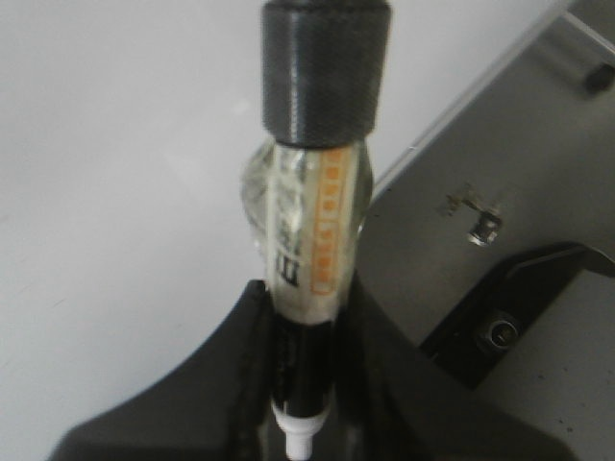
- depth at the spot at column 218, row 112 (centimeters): 30
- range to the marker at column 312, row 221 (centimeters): 8
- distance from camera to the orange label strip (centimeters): 8
